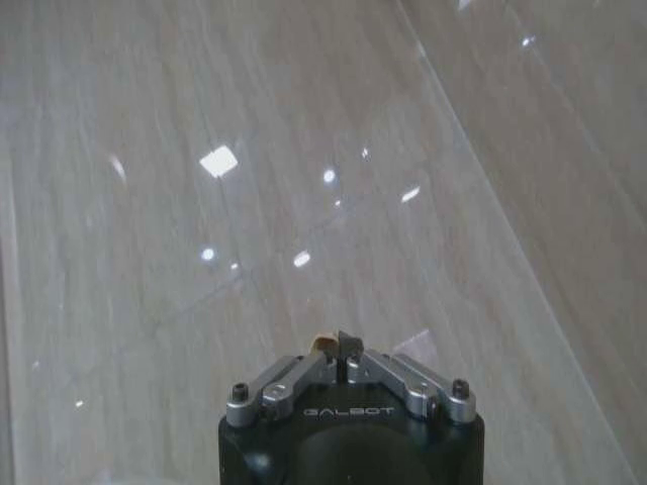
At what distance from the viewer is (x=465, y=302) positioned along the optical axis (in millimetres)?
593

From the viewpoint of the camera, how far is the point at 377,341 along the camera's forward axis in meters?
0.601

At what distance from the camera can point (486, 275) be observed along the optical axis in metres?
0.595

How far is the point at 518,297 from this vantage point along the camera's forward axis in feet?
1.906

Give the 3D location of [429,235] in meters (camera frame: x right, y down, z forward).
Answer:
(0.197, -0.015, 0.624)

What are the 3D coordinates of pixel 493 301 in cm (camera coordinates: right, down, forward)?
(30.2, 7.5, 58.6)

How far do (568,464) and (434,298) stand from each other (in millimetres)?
291

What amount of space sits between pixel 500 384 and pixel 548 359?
8.6cm

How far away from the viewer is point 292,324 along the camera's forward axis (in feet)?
2.072

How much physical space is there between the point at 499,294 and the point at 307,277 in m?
0.356

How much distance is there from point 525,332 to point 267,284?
0.479 meters

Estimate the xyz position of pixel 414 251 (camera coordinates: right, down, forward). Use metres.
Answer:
(0.169, 0.007, 0.623)

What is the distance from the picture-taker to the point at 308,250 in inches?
25.78

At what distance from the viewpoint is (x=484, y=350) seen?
57.6 centimetres

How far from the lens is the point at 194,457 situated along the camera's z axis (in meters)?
0.610

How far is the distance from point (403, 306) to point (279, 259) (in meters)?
0.253

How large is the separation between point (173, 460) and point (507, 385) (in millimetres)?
621

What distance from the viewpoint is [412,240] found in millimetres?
627
